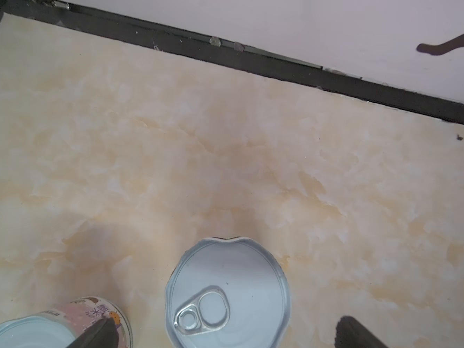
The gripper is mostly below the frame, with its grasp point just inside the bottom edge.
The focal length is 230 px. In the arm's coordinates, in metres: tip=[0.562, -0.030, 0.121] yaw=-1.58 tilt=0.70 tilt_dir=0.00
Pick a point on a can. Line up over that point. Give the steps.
Can: pixel (227, 303)
Spot straight below the gripper: (221, 311)
Gap right in the image ≈ 0.003 m
Gap up in the image ≈ 0.005 m
Image right, in the arm's axes = (cos(yaw), sin(yaw)) = (cos(-1.58), sin(-1.58)) = (-0.009, -1.000)
Image up, in the arm's axes = (-sin(yaw), cos(yaw)) = (1.000, -0.009)
Move = gap right × image right + gap up × image up = 0.003 × (-0.009, -1.000) + 0.005 × (1.000, -0.009) = (0.005, -0.003) m
Goal = tip + move = (0.562, -0.030) + (0.005, -0.003) = (0.567, -0.033) m
Length of the move = √(0.005² + (-0.003)²) = 0.006 m
Lined up before moving (within 0.02 m)? 0.006 < 0.02, so yes
